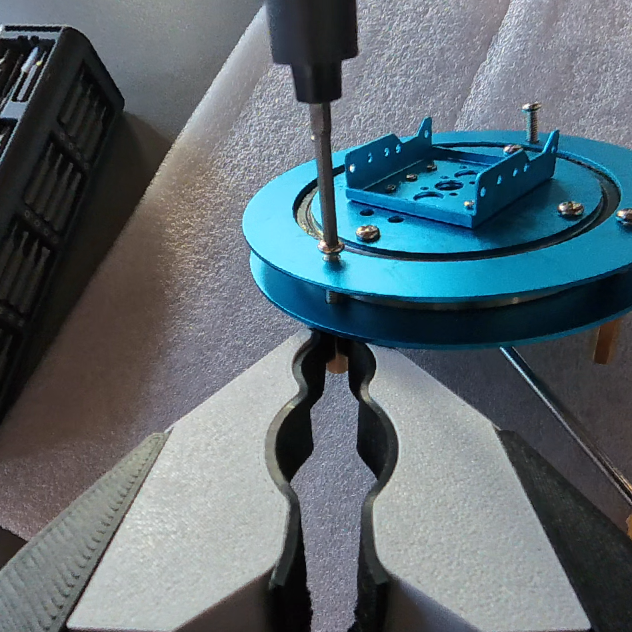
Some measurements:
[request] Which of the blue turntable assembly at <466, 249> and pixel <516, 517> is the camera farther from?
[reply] blue turntable assembly at <466, 249>
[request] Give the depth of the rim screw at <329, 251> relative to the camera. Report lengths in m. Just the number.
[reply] 0.126
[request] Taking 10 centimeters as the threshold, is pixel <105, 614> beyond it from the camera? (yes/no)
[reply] No.
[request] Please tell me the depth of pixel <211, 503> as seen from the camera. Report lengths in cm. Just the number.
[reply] 7.9
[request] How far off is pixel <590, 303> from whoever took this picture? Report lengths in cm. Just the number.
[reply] 11.5
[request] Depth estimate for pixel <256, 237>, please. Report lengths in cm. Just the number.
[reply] 14.1
